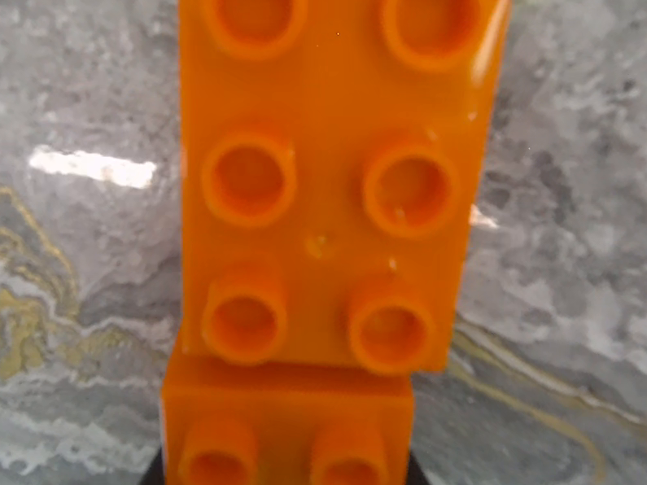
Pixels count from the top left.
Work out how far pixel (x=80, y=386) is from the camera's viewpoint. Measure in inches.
3.8 inches
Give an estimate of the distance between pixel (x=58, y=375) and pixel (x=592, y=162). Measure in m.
0.090 metres
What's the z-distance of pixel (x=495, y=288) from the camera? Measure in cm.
8.9 centimetres
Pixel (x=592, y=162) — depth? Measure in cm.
7.9 centimetres
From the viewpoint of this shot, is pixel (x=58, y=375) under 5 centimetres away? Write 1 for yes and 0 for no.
0
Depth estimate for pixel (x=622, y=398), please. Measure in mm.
99 millimetres
